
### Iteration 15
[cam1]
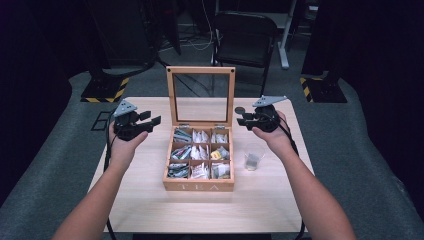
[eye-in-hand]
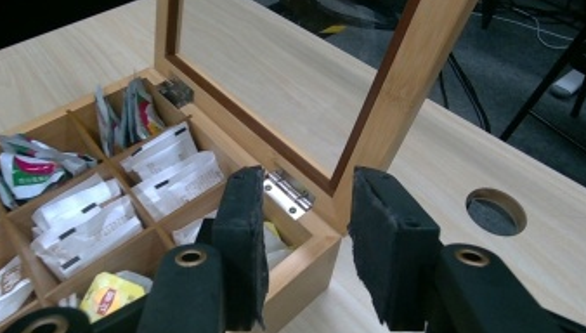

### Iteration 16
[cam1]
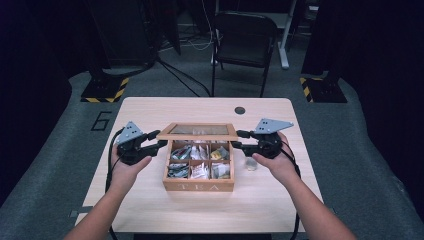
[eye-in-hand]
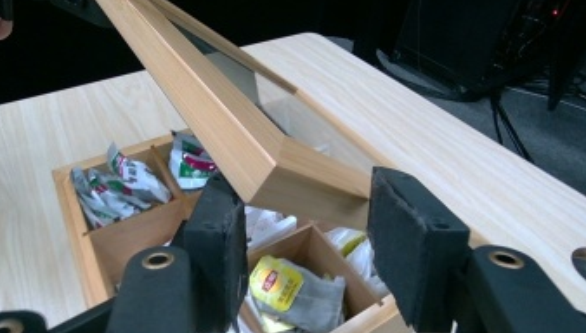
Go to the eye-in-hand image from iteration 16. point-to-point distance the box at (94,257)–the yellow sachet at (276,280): 11.8 cm
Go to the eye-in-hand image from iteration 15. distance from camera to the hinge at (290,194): 24.6 cm
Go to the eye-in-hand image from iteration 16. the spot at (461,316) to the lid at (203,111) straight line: 7.3 cm
